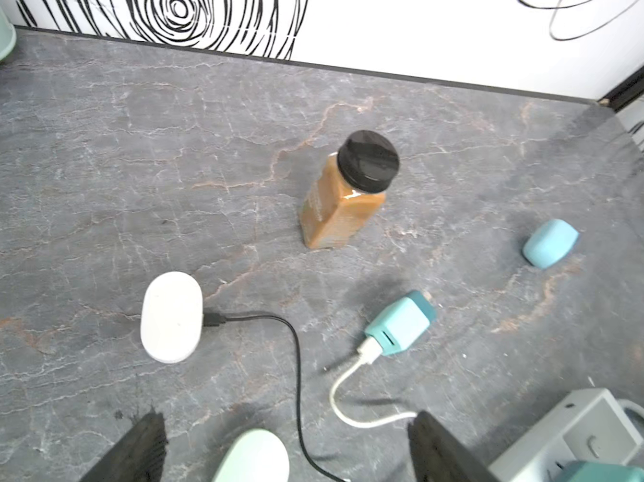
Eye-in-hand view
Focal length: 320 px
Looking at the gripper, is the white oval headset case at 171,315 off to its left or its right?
Left.

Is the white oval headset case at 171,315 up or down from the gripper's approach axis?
Down.

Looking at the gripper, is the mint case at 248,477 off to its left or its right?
Left.

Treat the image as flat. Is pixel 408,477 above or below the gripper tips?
Below.

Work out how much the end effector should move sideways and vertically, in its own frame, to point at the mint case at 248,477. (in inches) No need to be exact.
Left: 1 in; down: 5 in.

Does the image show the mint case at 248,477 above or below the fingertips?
Below.

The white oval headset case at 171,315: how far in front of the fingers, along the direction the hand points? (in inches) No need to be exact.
5 in.

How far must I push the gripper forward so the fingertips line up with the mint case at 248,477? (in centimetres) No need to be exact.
5 cm.

